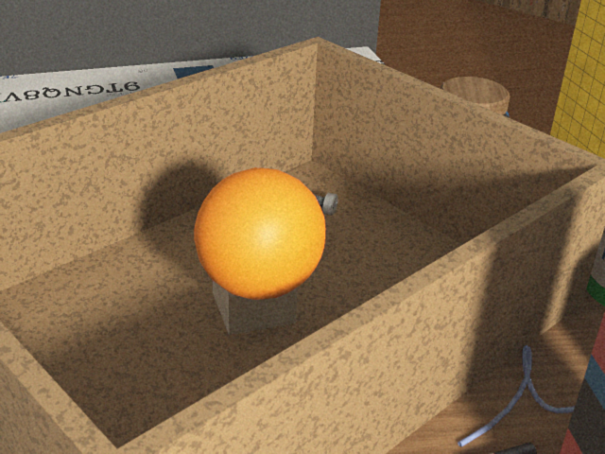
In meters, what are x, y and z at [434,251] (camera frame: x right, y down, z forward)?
(0.108, 0.020, 0.666)

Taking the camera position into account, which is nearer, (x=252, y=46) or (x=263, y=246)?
(x=263, y=246)

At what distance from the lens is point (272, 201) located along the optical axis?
48.3 cm

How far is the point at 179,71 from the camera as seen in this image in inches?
37.57

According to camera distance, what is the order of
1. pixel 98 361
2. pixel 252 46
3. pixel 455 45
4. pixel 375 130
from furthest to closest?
pixel 455 45 > pixel 252 46 > pixel 375 130 > pixel 98 361

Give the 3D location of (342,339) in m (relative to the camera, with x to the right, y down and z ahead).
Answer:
(0.020, 0.055, 0.399)

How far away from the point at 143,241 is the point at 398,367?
283mm

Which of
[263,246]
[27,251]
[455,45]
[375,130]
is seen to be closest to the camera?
[263,246]

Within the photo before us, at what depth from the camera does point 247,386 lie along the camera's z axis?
14.52 inches

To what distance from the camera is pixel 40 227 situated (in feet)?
1.97

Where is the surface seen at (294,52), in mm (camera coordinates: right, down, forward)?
(-7, -150, 704)

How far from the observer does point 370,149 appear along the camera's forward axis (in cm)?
71.7

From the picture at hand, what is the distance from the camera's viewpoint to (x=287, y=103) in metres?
0.73

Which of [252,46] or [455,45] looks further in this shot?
[455,45]

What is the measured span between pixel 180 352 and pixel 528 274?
23.7 cm

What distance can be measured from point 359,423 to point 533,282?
163 mm

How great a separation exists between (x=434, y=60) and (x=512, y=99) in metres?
0.44

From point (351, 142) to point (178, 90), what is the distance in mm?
174

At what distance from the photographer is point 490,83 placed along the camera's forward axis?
0.68m

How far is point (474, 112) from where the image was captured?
0.62 metres

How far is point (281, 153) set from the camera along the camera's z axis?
0.75 meters

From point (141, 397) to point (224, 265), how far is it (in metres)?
0.11

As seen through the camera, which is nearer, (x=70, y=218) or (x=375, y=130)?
(x=70, y=218)
